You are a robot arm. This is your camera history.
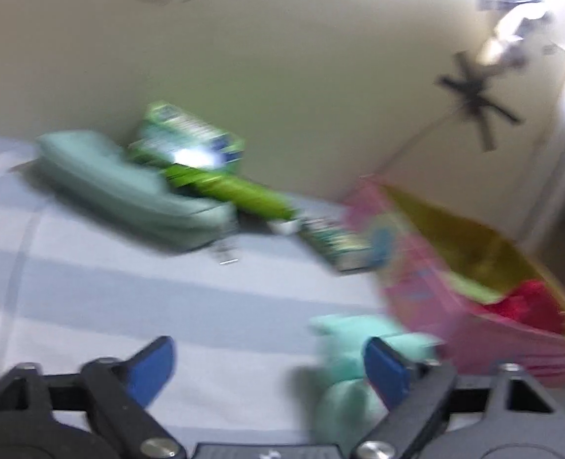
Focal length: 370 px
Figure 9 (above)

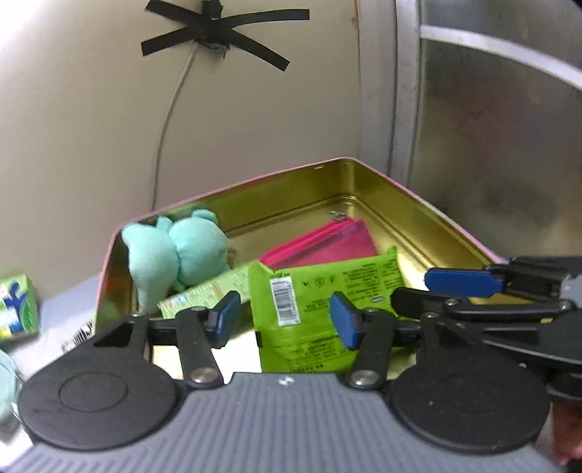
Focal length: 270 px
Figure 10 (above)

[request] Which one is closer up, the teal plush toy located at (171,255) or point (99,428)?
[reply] Point (99,428).
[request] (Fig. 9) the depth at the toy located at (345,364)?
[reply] Around 19.7 centimetres.
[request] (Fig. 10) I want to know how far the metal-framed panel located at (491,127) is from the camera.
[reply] Around 29.1 centimetres.
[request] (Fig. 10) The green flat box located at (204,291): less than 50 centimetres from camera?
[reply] Yep.
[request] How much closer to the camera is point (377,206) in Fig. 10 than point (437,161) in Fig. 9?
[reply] 26.5 centimetres.
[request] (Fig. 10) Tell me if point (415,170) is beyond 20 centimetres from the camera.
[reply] Yep.
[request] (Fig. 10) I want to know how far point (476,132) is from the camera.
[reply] Around 31.8 centimetres.
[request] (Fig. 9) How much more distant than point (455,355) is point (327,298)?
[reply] Around 6.0 centimetres.
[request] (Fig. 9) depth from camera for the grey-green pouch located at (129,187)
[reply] Around 30.2 centimetres.
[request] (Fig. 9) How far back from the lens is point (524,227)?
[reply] Around 67.7 centimetres.
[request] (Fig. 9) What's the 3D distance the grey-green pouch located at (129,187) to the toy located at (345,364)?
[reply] Around 22.9 centimetres.
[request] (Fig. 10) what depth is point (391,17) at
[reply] Around 30.6 centimetres.
